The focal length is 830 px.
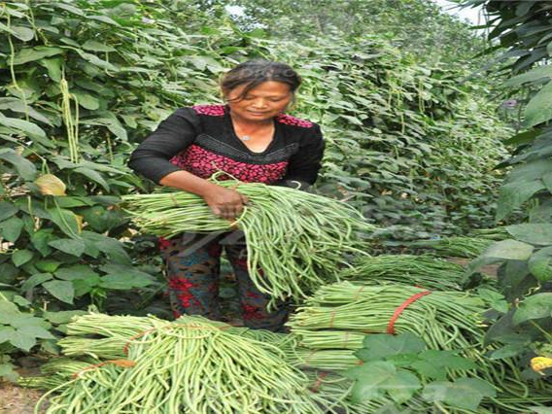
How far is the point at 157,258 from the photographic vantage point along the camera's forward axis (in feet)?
11.5

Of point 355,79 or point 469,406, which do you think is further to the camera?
point 355,79

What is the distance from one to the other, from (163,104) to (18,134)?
0.76m

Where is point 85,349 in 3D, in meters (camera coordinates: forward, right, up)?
(2.38, -0.55, -0.41)

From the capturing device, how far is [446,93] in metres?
6.05

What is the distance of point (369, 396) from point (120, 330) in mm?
901

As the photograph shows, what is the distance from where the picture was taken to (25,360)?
2725 millimetres

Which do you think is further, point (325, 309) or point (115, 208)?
point (115, 208)

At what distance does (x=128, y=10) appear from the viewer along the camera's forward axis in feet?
10.4

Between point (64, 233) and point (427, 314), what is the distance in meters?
1.34

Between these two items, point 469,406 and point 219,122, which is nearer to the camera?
point 469,406

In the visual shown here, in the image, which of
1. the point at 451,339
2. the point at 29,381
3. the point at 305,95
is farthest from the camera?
the point at 305,95

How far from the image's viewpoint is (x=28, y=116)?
9.35ft

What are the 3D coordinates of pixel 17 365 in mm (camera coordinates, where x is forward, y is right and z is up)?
(2678, -840, -515)

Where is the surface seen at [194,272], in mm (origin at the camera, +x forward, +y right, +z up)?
(2809, -276, -223)

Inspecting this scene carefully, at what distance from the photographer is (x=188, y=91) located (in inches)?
146

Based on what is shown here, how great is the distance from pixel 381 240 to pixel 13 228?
1896mm

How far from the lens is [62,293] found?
266 cm

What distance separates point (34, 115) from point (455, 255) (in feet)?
6.05

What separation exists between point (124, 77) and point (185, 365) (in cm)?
156

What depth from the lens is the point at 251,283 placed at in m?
2.84

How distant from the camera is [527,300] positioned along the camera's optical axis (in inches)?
65.7

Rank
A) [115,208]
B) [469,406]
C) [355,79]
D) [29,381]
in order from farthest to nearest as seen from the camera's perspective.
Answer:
[355,79]
[115,208]
[29,381]
[469,406]
